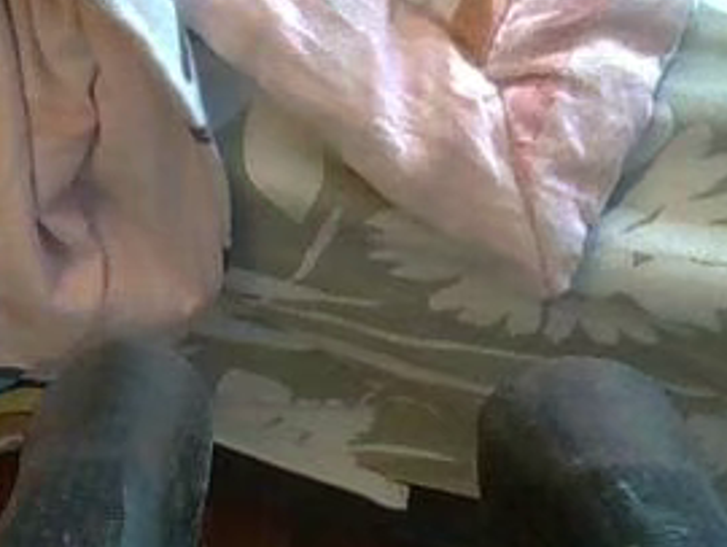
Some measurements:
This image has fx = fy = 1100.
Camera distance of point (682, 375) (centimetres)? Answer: 35.2 cm.
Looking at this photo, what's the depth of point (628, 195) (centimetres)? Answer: 31.8 cm.
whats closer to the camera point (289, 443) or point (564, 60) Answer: Point (564, 60).
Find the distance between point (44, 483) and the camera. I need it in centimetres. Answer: 7.2 cm.
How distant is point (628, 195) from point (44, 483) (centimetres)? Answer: 26.7 cm.
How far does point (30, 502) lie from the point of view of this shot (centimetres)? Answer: 7.0 cm.
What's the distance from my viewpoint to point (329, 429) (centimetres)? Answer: 46.3 cm.
